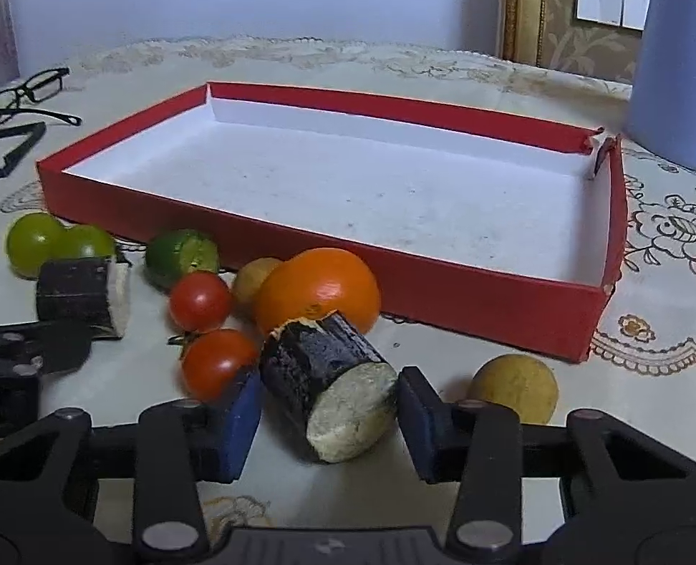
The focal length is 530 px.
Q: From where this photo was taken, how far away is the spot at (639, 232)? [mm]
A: 280 millimeters
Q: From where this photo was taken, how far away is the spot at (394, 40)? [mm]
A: 985 millimeters
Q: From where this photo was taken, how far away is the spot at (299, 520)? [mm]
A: 144 millimeters
